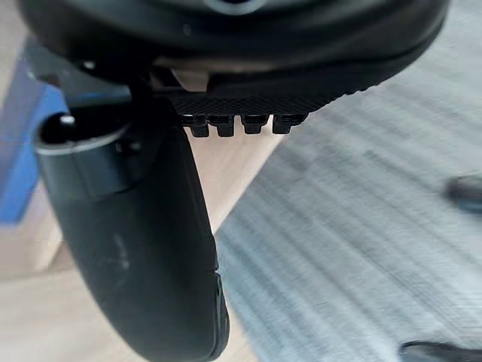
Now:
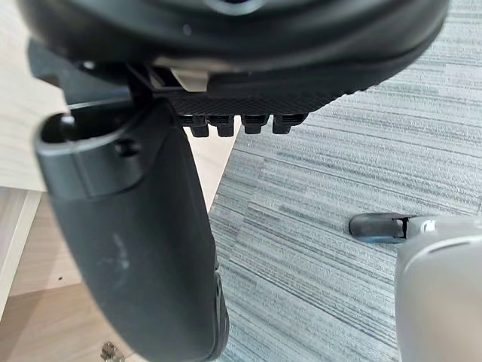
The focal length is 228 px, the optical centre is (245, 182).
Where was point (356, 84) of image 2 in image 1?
on the gripper
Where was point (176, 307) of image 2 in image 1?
on the gripper
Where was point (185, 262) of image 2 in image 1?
on the gripper
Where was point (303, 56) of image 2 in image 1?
on the gripper
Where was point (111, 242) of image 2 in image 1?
on the gripper
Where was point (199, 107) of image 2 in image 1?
on the gripper
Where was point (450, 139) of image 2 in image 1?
out of view
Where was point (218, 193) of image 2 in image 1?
hidden
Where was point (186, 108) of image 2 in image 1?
on the gripper
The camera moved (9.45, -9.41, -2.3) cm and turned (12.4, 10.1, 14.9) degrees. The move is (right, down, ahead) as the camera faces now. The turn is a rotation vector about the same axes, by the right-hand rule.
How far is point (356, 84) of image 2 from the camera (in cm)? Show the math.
Match in image 1: it moves with the camera, so can't triangulate
Depth by eye ~ 6.2 cm
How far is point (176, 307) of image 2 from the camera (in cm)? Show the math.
Match in image 1: it moves with the camera, so can't triangulate
Depth by eye ~ 7.0 cm
